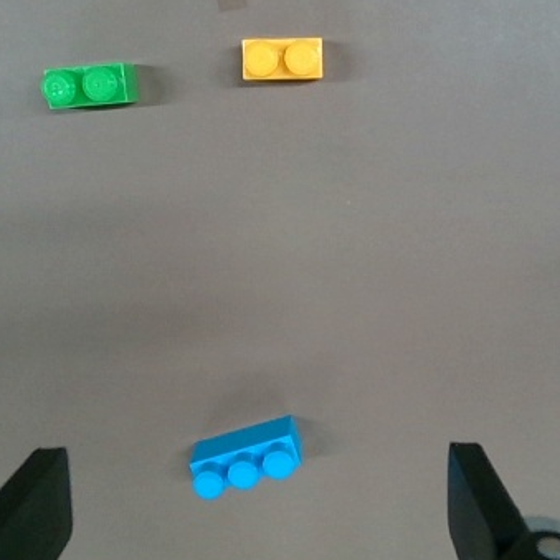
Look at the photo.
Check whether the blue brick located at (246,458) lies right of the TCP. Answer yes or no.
no

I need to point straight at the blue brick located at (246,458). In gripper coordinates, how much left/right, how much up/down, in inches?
left: 1.6 in / down: 7.4 in

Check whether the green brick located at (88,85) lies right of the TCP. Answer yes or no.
no

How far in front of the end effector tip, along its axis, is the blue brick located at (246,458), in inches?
approximately 15.2 in

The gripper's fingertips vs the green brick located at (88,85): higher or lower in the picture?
lower

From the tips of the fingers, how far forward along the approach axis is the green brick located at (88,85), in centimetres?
approximately 34.1 cm

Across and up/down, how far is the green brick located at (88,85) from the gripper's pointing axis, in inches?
left: 6.1 in / up: 5.2 in

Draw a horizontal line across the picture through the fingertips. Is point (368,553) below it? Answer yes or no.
yes

